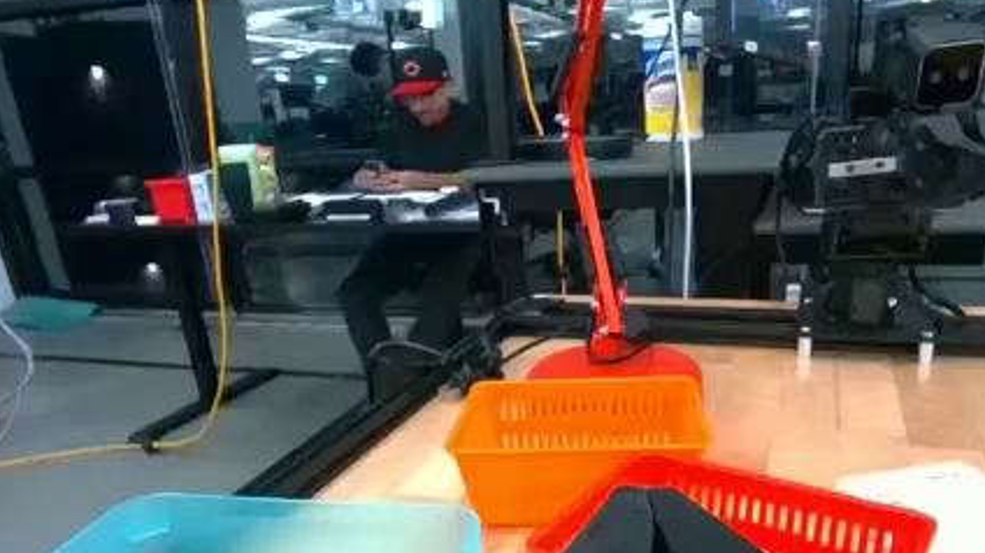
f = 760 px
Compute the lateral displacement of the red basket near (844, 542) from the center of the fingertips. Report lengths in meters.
0.125 meters right
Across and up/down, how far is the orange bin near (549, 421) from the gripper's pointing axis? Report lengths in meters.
0.019 meters left, 0.144 meters down
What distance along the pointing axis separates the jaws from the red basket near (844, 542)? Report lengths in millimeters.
216 millimeters
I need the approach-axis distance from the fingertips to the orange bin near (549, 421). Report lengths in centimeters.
39.2 centimeters
